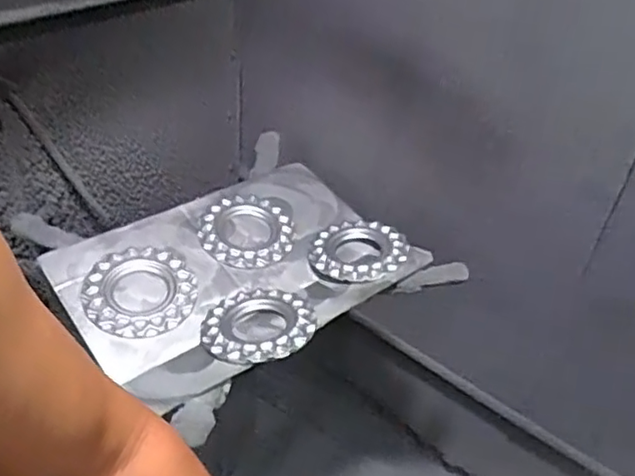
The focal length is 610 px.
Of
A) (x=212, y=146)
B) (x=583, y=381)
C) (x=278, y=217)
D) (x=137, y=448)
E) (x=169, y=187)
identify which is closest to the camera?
(x=137, y=448)

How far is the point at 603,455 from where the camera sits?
48.08 inches

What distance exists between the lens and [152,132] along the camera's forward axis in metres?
1.338

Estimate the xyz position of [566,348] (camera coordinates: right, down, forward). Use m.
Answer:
(0.508, 0.226, 1.239)

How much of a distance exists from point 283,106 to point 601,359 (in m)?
0.871

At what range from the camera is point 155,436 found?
43.5cm

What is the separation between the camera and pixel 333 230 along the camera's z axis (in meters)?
1.097

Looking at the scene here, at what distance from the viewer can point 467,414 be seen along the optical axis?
1.421 meters

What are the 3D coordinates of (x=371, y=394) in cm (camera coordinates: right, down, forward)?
(14.2, 41.5, 160.3)

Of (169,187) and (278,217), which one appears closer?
(278,217)

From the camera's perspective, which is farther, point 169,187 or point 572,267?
point 169,187

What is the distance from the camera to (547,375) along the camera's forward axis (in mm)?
1272

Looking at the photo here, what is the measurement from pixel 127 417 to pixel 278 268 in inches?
24.18

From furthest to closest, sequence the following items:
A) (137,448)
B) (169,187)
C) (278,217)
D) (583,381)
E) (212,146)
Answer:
(212,146) → (169,187) → (583,381) → (278,217) → (137,448)

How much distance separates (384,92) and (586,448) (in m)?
0.828

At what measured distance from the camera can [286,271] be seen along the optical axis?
102.0 cm

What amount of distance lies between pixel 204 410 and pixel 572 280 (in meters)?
0.761

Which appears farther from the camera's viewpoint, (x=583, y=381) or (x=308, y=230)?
(x=583, y=381)

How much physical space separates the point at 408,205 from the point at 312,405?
0.596 m

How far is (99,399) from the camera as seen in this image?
1.272 ft

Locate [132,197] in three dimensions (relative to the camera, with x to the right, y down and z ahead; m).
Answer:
(-0.398, -0.087, 1.303)

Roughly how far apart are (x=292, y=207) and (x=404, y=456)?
807 millimetres

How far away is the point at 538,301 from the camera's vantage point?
4.072 ft
